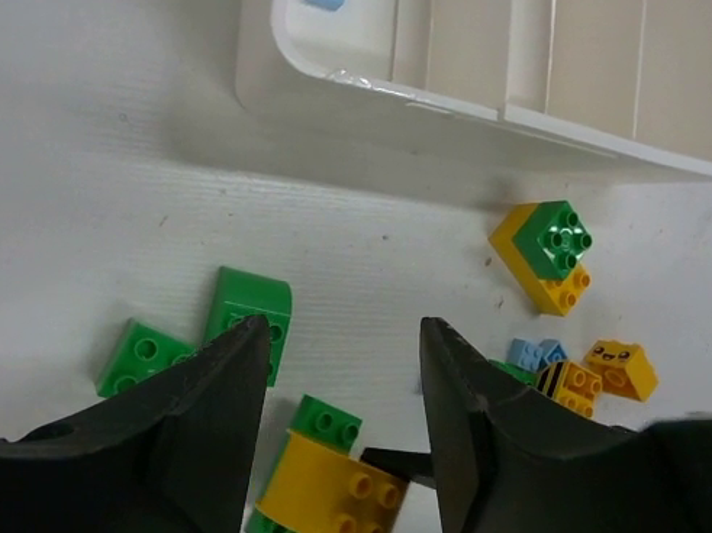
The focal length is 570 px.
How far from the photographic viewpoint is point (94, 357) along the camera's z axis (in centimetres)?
23.5

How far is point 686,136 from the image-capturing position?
33.9cm

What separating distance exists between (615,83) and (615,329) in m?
0.17

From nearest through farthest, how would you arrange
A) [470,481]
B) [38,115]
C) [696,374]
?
1. [470,481]
2. [38,115]
3. [696,374]

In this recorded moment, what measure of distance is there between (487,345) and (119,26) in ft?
0.81

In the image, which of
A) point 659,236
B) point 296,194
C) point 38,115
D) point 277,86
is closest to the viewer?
point 277,86

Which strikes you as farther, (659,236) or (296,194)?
(659,236)

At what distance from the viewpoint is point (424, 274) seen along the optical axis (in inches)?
12.09

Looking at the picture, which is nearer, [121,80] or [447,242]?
[121,80]

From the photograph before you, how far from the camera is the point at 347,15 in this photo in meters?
0.28

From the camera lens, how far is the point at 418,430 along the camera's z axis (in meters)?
0.31

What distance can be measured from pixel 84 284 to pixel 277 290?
0.258 ft

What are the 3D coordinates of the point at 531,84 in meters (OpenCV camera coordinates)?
(0.104, -0.108, 0.332)

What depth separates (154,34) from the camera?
24.1 cm

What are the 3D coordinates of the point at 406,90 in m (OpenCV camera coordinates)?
(0.017, -0.060, 0.193)

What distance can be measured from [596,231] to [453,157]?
12.4cm

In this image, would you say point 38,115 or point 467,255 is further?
point 467,255

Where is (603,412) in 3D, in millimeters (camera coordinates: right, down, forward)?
(168, 99, 376)

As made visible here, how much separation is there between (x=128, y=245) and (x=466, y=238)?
6.96 inches

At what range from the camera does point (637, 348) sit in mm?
350

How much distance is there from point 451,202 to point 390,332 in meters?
0.08

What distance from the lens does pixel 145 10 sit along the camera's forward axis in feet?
0.78

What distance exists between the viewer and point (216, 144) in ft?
0.83
